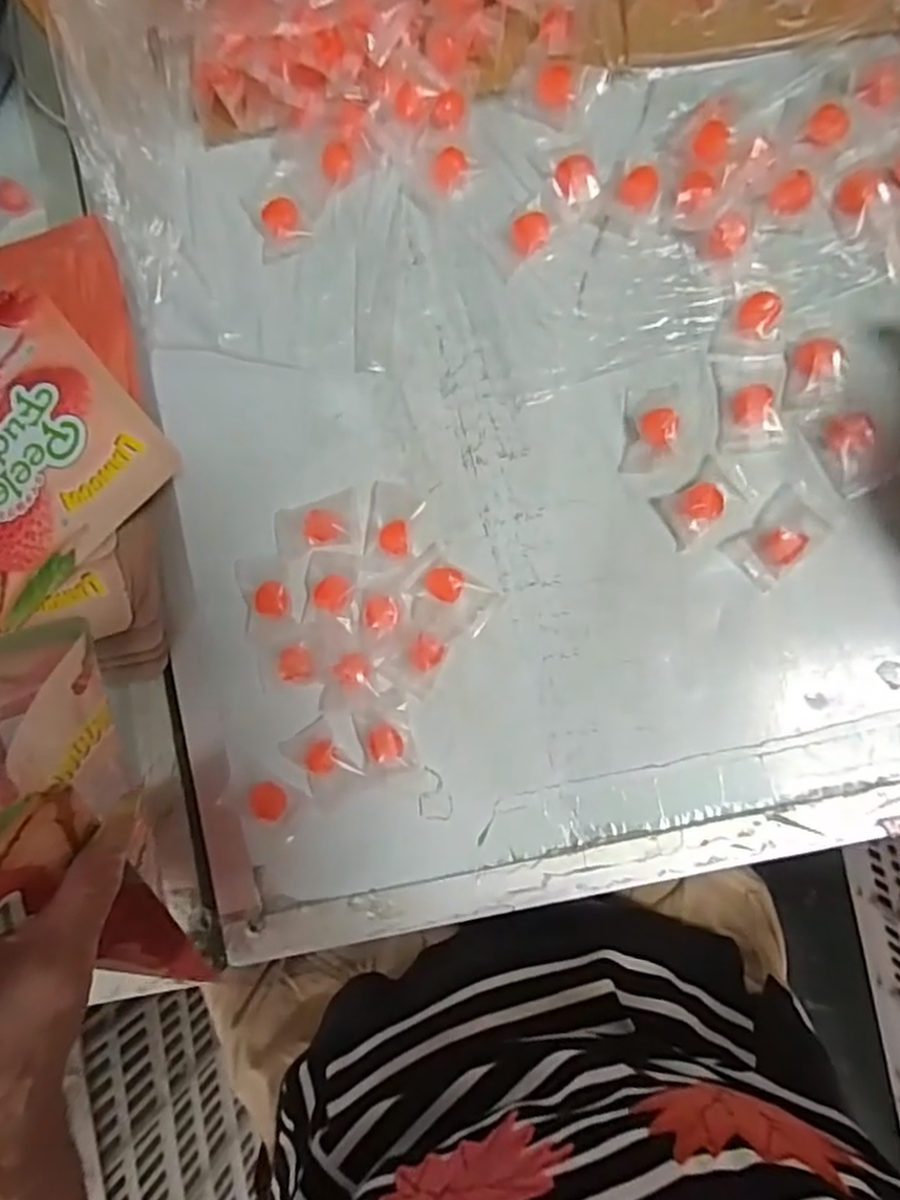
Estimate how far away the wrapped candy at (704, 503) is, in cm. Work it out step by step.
Endpoints: (665, 526), (733, 476)
Actual span ≈ 4.7 cm
Apparent span = √((733 - 665)² + (526 - 476)²) = 84 px
Focal length ≈ 690 px
Distance from the camera = focal length × actual span / apparent span = 690 × 4.7 / 84 = 38.6 cm
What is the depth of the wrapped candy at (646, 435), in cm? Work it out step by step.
Endpoints: (654, 389), (647, 472)
Actual span ≈ 4.6 cm
Apparent span = √((654 - 647)² + (472 - 389)²) = 83 px
Distance from the camera = focal length × actual span / apparent span = 690 × 4.6 / 83 = 38.2 cm
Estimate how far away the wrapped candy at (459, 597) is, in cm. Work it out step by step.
Endpoints: (413, 580), (483, 626)
Actual span ≈ 4.8 cm
Apparent span = √((483 - 413)² + (626 - 580)²) = 84 px
Distance from the camera = focal length × actual span / apparent span = 690 × 4.8 / 84 = 39.4 cm
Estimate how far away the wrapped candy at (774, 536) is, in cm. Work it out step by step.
Endpoints: (741, 571), (810, 505)
Actual span ≈ 5.1 cm
Apparent span = √((810 - 741)² + (571 - 505)²) = 95 px
Distance from the camera = focal length × actual span / apparent span = 690 × 5.1 / 95 = 37.0 cm
